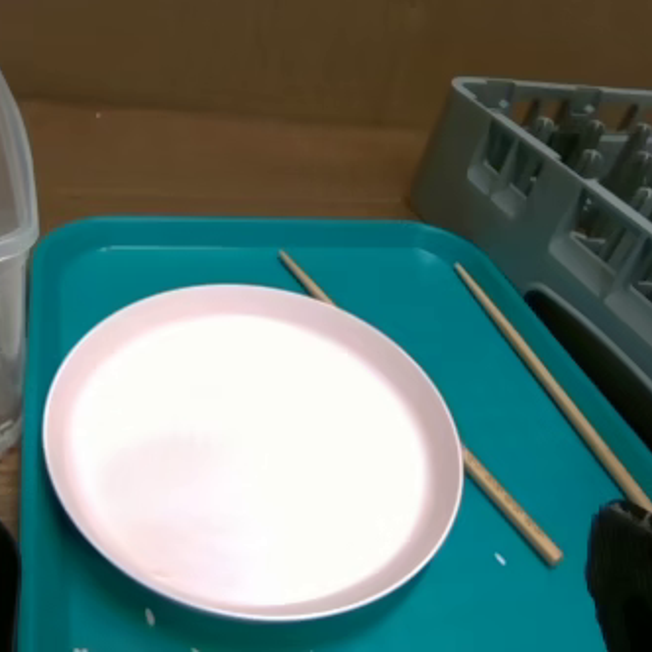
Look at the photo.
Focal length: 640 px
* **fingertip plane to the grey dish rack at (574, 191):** 0.299 metres
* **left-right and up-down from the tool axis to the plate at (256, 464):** left 0.013 metres, then down 0.120 metres
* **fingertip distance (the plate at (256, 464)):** 0.195 metres
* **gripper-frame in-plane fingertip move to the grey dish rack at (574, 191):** right 0.172 metres, then down 0.036 metres
